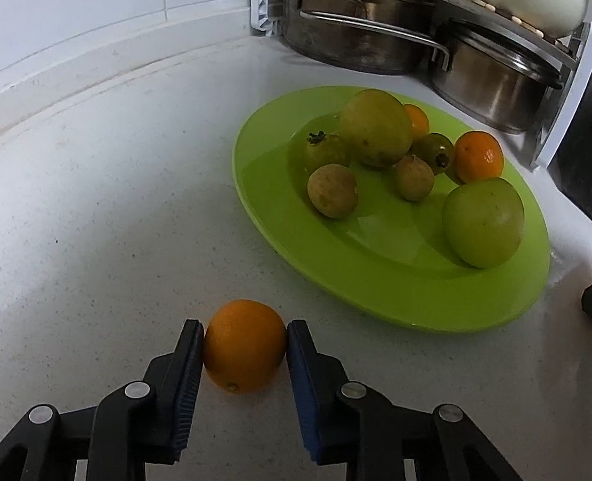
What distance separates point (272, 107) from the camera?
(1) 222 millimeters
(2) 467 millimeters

1

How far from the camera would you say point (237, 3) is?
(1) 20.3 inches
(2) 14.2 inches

2

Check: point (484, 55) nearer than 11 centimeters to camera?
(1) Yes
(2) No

2

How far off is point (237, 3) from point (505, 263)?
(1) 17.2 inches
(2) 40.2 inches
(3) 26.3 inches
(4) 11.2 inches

1

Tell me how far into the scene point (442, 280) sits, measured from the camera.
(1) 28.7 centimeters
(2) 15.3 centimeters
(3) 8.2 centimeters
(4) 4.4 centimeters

2

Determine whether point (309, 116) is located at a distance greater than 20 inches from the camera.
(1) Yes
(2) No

2

